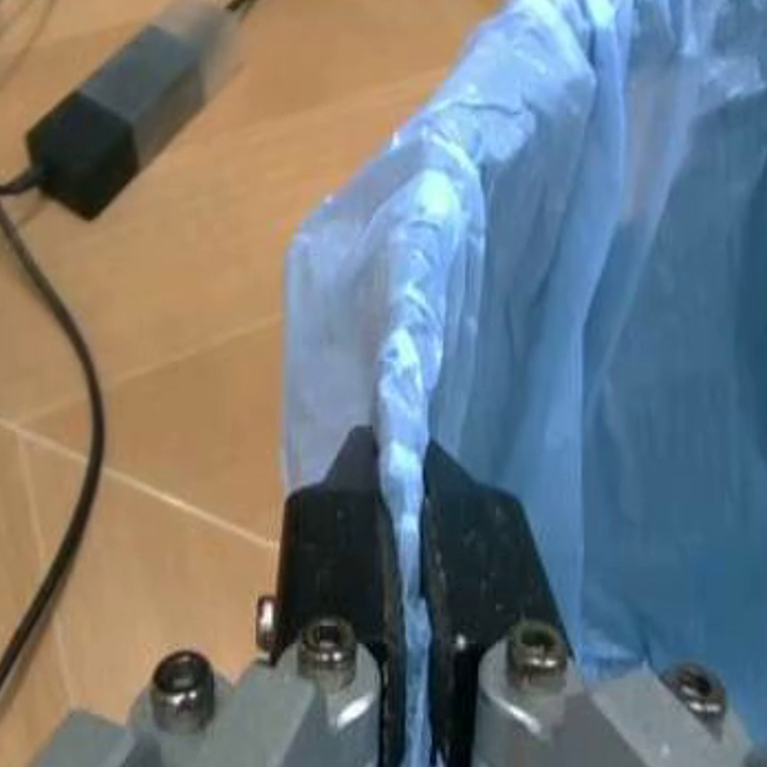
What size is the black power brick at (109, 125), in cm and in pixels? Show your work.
Actual span ~ 18.5 cm
Opposite edges: (44, 193), (222, 8)
Span in the image = sqrt((222 - 44)**2 + (193 - 8)**2) = 257 px
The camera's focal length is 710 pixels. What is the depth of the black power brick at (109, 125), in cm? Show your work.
Depth = focal length * actual span / span in the image = 710 * 18.5 / 257 = 51.1 cm
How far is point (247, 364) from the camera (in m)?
0.42
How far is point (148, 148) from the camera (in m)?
0.49
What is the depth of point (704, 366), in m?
0.19
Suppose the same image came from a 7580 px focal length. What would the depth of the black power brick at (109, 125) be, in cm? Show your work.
Depth = focal length * actual span / span in the image = 7580 * 18.5 / 257 = 545.6 cm
